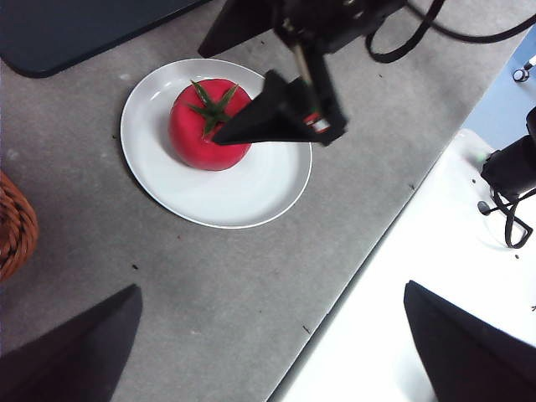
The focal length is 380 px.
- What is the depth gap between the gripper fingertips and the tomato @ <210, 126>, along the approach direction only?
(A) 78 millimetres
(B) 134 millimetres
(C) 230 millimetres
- (C)
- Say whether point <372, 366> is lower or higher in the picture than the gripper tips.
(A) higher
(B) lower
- (B)
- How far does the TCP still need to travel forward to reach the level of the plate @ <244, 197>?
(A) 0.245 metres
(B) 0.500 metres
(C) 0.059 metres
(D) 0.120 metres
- (A)
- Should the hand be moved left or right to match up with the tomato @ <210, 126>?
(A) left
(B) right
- (A)
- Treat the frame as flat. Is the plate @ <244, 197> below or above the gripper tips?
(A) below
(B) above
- (B)
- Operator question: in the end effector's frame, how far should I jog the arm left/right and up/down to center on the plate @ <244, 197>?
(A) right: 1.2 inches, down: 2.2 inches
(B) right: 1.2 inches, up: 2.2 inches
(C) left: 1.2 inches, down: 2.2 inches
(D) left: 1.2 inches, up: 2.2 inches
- (C)
